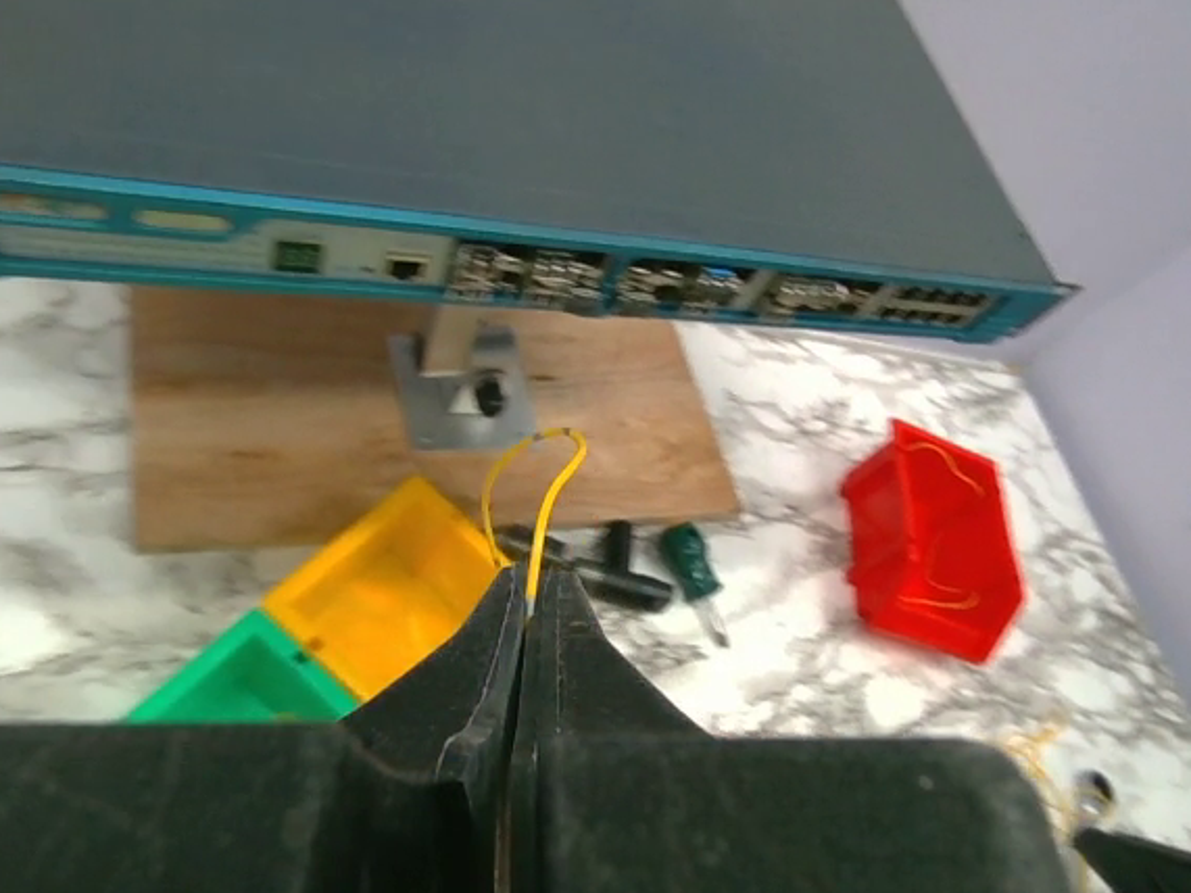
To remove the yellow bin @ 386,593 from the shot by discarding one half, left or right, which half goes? left
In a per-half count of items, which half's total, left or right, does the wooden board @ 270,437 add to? left
